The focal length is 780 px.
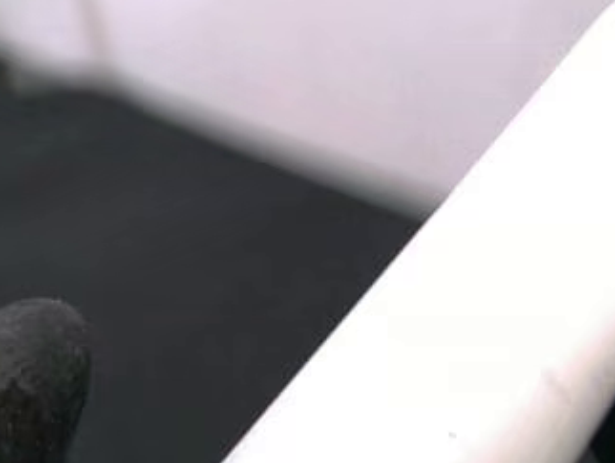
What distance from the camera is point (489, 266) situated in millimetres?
83

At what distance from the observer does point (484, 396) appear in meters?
0.075

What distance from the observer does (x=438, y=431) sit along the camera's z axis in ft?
0.242

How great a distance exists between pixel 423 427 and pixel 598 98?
46 mm

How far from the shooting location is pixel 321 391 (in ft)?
0.267

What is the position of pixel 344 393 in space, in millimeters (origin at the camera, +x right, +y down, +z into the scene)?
(4, 17, 79)

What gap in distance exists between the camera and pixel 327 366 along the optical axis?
8.5 cm

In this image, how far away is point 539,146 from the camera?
0.305 ft

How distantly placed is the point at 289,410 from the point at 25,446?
27 mm

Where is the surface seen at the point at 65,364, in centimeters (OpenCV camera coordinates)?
(-2.8, 1.5, 8.7)

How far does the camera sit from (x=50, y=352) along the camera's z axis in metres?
0.084

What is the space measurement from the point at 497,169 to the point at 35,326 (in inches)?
2.26

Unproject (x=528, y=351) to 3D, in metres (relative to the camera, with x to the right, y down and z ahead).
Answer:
(0.022, 0.012, 0.077)

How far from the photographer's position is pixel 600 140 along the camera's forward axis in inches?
3.52

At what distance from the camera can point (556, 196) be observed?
8.6 cm
